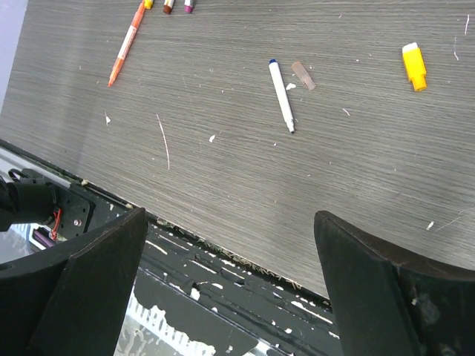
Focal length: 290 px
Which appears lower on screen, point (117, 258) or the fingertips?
In the image, point (117, 258) appears lower than the fingertips.
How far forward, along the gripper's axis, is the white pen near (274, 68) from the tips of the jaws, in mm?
209 millimetres or so.
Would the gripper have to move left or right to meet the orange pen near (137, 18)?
That's left.
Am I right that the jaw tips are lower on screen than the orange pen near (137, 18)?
Yes.
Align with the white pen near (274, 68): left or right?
It's right for the white pen near (274, 68).
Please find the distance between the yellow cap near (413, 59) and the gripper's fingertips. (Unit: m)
Around 0.221 metres to the yellow cap near (413, 59).
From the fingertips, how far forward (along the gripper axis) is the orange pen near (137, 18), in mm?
362 millimetres forward.
